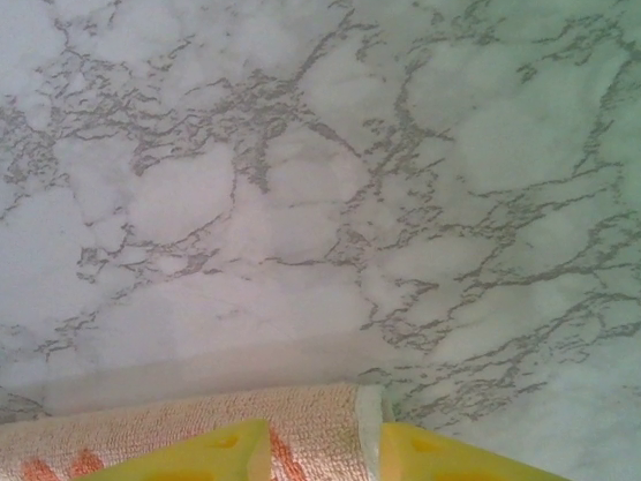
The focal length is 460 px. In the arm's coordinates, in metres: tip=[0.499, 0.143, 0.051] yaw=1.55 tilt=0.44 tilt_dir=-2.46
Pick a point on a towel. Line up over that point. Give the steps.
Towel: pixel (8, 466)
Going straight down, the gripper lands at: (354, 398)
Offset right in the image ~ -0.115 m
Offset up in the image ~ -0.035 m
Image right, in the arm's axes = (cos(yaw), sin(yaw)) = (cos(1.55), sin(1.55)) = (0.021, 1.000)
Image up, in the arm's axes = (-sin(yaw), cos(yaw)) = (-1.000, 0.021)
Move = offset right * image right + offset up * image up = -0.115 * (0.021, 1.000) + (-0.035) * (-1.000, 0.021) = (0.033, -0.116) m
New position = tip + move = (0.499, 0.143) + (0.033, -0.116) = (0.532, 0.027) m
Distance to move = sqrt(0.033**2 + (-0.116)**2) = 0.121 m
Lined up already (within 0.02 m)? 0.121 >= 0.02, so no
